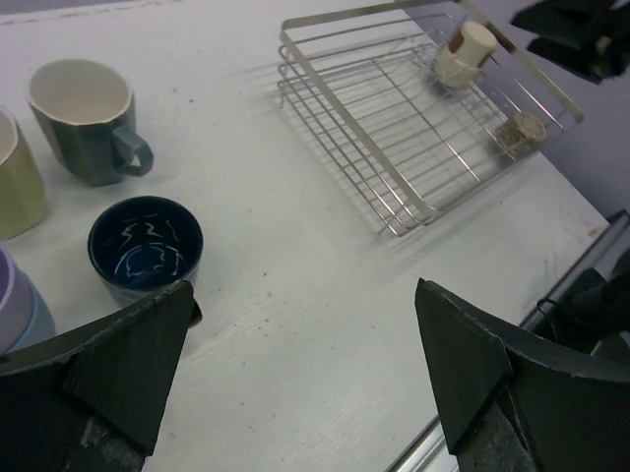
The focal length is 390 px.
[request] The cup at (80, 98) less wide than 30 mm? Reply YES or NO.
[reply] NO
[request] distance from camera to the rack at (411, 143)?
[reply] 604 mm
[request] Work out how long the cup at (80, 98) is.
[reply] 120 mm
